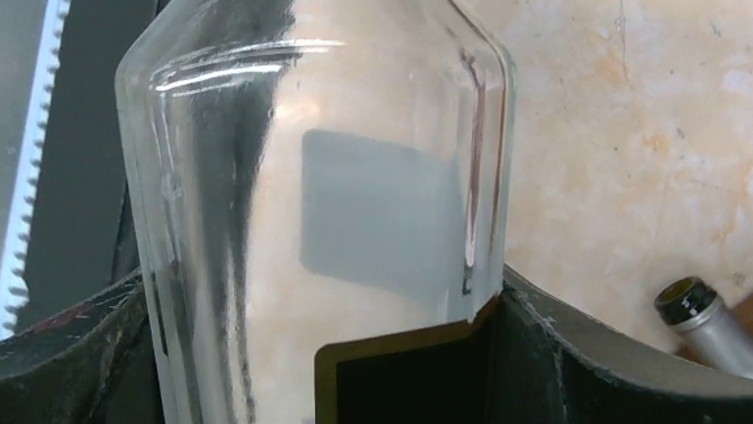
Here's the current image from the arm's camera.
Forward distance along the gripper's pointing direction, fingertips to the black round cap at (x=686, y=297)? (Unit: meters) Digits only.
0.050

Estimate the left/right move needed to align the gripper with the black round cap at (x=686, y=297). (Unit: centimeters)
right: 16.9

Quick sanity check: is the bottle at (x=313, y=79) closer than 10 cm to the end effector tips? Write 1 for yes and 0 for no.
1

